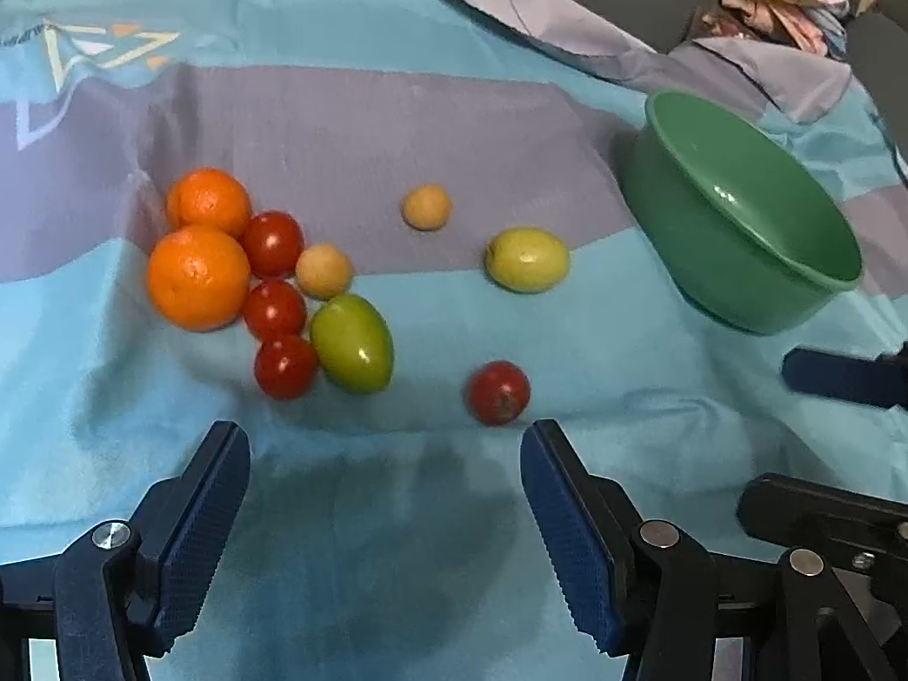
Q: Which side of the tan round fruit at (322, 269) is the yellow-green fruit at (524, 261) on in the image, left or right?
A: right
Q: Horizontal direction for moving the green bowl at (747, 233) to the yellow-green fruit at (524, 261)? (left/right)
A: left
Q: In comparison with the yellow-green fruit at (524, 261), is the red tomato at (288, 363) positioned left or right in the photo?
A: left
